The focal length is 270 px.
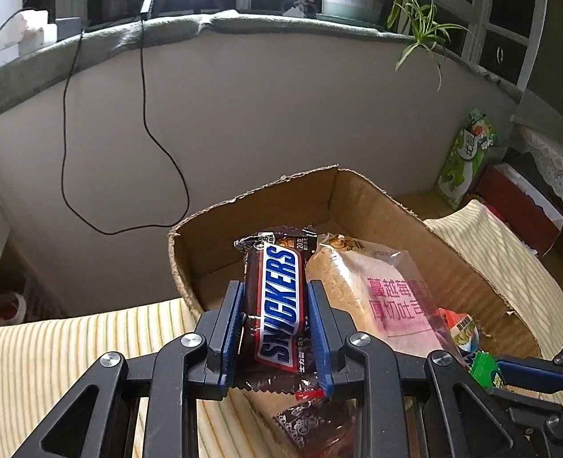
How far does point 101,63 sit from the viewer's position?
0.898 ft

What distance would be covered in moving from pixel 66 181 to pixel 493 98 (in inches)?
44.59

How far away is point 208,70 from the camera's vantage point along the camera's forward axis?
35.3 cm

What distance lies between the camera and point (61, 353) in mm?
148

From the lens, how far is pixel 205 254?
209 mm

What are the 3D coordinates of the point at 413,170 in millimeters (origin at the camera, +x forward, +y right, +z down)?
(701, 376, -163)

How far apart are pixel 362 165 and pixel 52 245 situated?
0.720m

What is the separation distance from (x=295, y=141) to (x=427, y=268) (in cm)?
37.4

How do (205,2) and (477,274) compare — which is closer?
(477,274)

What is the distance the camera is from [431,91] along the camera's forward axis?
1.722 ft

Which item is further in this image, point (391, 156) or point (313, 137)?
point (391, 156)

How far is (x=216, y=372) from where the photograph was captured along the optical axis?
0.236 feet

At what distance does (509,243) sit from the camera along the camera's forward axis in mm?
275

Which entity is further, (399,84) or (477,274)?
(399,84)

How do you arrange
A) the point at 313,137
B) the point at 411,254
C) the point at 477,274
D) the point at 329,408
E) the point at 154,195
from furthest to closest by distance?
the point at 313,137
the point at 154,195
the point at 411,254
the point at 477,274
the point at 329,408

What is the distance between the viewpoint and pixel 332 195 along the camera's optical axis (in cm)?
26.2

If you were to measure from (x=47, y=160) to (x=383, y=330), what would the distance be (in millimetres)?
506

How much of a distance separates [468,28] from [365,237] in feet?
6.446

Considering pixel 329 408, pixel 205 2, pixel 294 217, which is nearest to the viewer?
pixel 329 408

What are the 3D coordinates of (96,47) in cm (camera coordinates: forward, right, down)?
(25.6, -26.2, -25.4)

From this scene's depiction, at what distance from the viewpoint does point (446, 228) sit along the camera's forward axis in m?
0.283

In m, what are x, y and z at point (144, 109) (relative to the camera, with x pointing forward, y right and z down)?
(0.352, -0.209, -0.181)

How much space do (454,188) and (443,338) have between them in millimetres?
744
